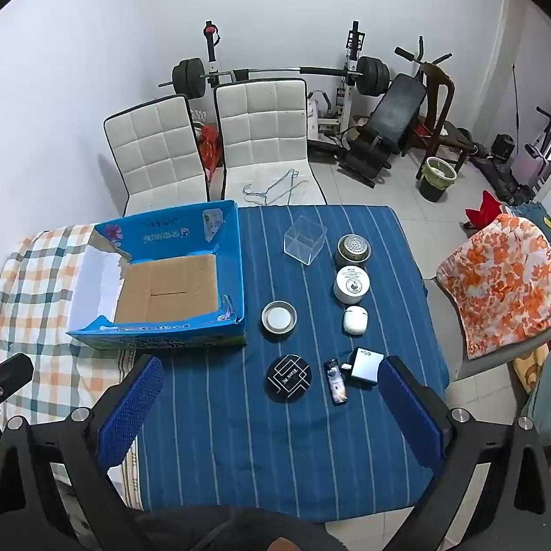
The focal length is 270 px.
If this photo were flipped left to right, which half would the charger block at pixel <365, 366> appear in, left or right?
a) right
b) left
b)
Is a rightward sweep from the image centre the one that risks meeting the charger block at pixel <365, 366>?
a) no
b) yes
b)
